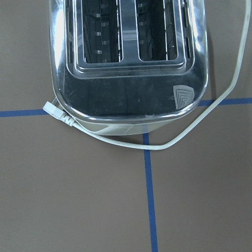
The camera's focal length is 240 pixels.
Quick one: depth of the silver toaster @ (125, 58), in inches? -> About 9.1 inches.
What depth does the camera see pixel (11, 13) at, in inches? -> It's about 16.6 inches away.
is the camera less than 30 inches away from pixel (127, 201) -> Yes.
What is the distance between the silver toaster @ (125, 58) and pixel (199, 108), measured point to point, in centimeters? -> roughly 23.2 centimeters
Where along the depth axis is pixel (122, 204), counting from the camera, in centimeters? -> Its depth is about 39.6 centimeters.
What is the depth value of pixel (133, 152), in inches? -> Around 16.0 inches.
